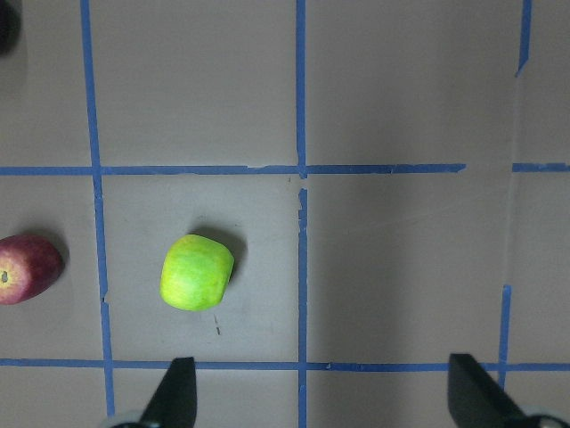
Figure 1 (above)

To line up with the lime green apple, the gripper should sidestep left.
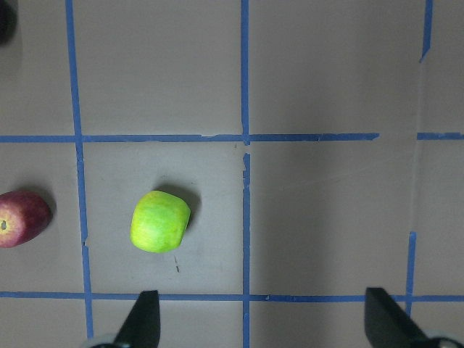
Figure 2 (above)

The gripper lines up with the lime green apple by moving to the left.
